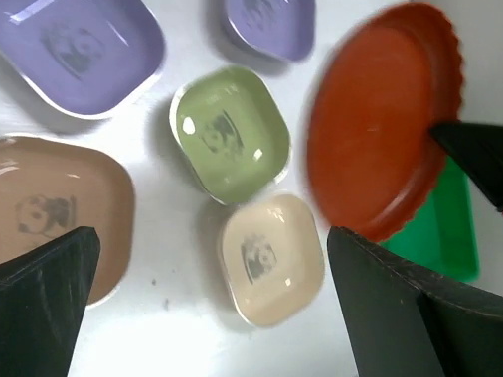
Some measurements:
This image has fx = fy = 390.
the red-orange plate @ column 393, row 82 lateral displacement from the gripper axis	13.2 cm to the right.
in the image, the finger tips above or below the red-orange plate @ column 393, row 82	Below.
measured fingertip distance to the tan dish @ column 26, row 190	25.8 cm.
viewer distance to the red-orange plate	29.2 cm.
